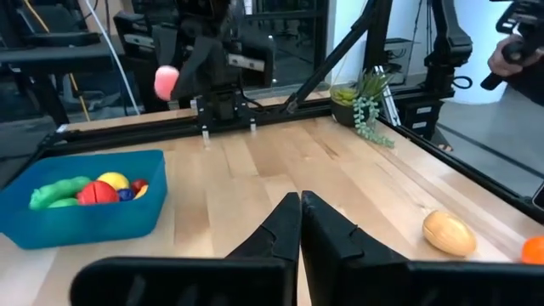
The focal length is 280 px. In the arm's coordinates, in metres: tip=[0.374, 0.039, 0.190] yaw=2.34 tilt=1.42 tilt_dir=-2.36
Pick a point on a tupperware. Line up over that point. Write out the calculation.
Tupperware: pixel (86, 208)
Where the gripper would land: below the picture
Gap right in the picture ~ -0.237 m
Gap up in the picture ~ 0.161 m
Picture right, in the arm's axes = (cos(yaw), sin(yaw)) = (cos(2.34), sin(2.34)) = (-0.696, 0.718)
Picture up, in the arm's axes = (-sin(yaw), cos(yaw)) = (-0.718, -0.696)
Move = gap right * picture right + gap up * picture up = -0.237 * (-0.696, 0.718) + 0.161 * (-0.718, -0.696) = (0.049, -0.282) m
New position = tip + move = (0.374, 0.039) + (0.049, -0.282) = (0.423, -0.243) m
Distance to move = sqrt(0.049**2 + (-0.282)**2) = 0.286 m
Lined up before moving (within 0.02 m)? 0.286 >= 0.02, so no
